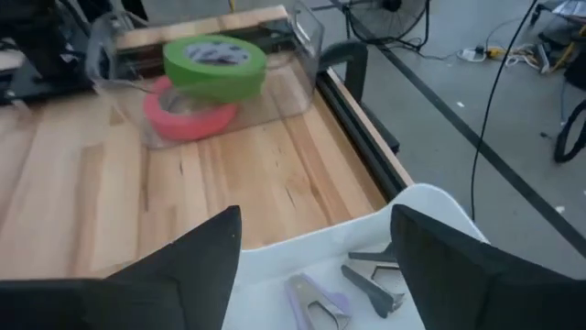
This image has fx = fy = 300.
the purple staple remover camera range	244 mm
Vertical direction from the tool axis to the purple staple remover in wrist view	Down
